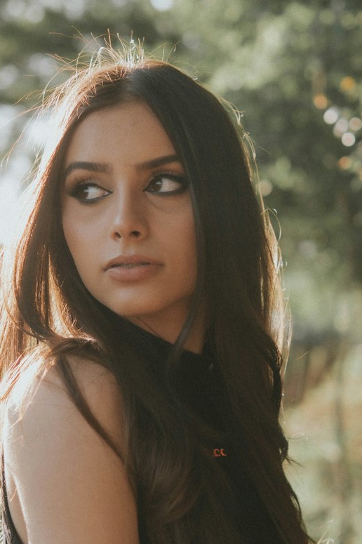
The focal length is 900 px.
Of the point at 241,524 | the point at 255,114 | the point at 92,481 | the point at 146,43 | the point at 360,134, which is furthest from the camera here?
the point at 146,43

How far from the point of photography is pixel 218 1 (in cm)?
708

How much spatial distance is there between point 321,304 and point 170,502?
11158mm

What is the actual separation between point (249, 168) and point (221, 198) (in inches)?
4.8

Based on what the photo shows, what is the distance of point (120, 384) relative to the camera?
3.95ft

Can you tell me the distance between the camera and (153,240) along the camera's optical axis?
1.36 metres

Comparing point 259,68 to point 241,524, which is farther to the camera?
point 259,68

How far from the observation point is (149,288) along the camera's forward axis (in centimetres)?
135

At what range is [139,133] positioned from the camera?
1383 mm

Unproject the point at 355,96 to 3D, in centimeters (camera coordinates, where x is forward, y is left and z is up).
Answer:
(530, -102, 102)

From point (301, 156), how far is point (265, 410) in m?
5.69

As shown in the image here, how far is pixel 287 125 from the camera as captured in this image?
22.8ft

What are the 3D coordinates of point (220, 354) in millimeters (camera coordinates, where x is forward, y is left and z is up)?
(1463, -65, -135)

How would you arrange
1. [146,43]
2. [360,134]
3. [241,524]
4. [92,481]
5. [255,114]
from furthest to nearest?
[146,43] → [255,114] → [360,134] → [241,524] → [92,481]

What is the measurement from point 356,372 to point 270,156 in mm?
5284

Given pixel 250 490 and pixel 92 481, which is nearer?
pixel 92 481

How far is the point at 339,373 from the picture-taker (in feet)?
23.6

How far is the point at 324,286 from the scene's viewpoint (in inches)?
408

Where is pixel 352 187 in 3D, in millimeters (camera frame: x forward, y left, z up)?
(6957, -1319, 645)

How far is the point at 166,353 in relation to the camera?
1.39 meters

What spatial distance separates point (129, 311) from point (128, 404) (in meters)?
0.20

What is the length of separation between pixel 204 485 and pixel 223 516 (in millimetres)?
51

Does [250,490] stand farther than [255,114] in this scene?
No
